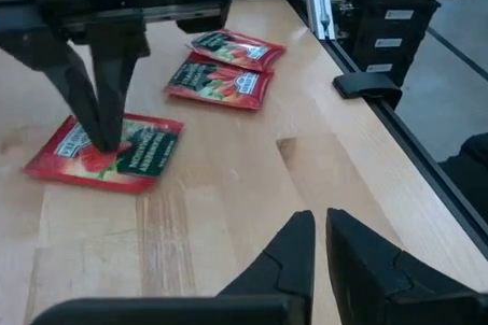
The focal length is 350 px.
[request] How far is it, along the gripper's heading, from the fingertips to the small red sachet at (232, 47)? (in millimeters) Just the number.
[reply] 232
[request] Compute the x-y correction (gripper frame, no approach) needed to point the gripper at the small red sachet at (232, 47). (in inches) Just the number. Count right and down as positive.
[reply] (-2.3, -1.6)
